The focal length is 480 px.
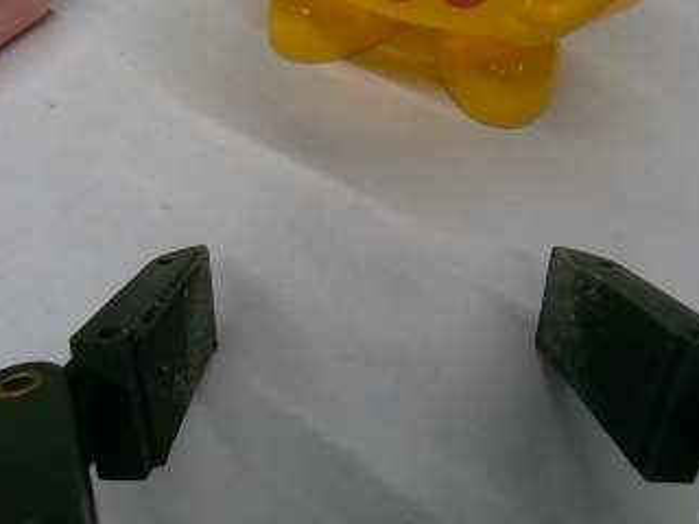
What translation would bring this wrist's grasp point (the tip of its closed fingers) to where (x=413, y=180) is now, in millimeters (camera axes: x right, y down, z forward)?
(11, -28, 12)

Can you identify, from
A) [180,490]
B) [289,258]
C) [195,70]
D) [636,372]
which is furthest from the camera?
[195,70]

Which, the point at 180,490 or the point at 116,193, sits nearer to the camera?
the point at 180,490

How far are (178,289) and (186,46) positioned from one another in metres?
0.106

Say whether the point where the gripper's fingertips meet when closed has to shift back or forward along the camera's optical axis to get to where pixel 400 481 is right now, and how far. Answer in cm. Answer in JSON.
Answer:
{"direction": "back", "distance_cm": 2.1}

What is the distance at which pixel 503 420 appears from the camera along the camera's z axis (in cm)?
9.8

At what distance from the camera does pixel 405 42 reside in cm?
14.9

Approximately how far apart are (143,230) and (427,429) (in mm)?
81

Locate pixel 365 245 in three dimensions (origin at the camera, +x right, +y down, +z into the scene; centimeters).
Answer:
(0.4, -0.4, 11.5)

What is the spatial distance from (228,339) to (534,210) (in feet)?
0.267

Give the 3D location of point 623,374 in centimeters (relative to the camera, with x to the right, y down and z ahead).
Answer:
(4.1, 1.7, 7.1)

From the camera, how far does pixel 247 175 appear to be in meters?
0.124

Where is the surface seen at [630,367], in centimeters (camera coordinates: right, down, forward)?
(4.1, 1.6, 7.0)

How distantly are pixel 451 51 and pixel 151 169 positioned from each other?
8.8 cm

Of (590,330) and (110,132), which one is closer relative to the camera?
(590,330)

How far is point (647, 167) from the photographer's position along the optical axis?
5.11 inches

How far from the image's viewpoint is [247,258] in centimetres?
11.3

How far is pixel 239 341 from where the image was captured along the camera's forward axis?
0.339 ft

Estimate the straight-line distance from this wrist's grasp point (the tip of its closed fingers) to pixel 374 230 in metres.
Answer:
0.015

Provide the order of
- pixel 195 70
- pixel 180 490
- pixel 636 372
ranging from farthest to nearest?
1. pixel 195 70
2. pixel 180 490
3. pixel 636 372

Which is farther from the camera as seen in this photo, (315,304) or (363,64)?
(363,64)

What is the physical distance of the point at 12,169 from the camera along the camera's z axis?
0.124 meters

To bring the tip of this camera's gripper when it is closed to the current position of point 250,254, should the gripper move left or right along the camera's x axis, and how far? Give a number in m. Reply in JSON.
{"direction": "left", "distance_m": 0.030}

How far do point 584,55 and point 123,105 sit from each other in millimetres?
141

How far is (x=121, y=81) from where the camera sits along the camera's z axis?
140 millimetres

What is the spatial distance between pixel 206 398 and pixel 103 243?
47mm

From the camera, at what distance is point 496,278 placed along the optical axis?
112 millimetres
